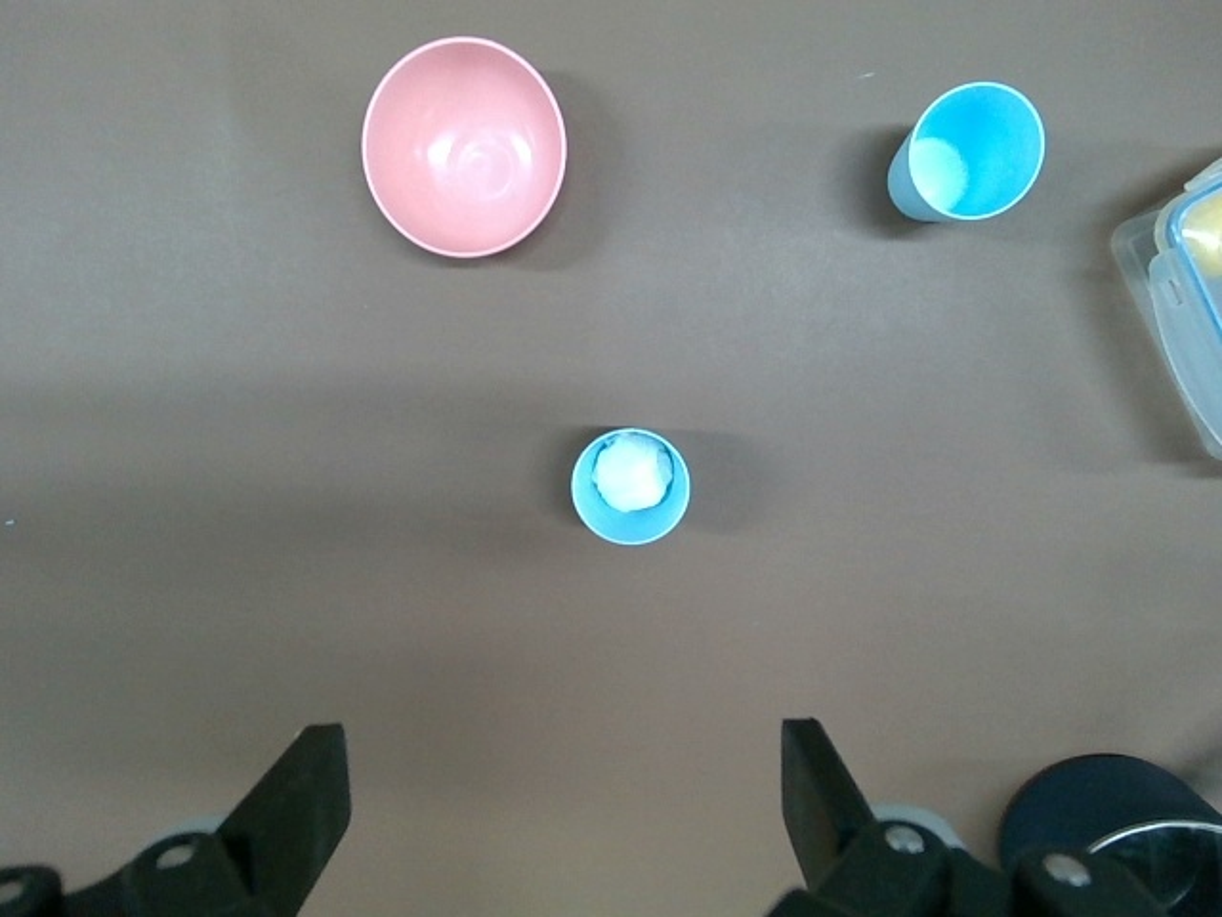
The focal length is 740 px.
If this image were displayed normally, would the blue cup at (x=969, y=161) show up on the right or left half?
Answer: Right
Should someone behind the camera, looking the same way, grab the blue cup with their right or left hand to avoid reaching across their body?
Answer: Right
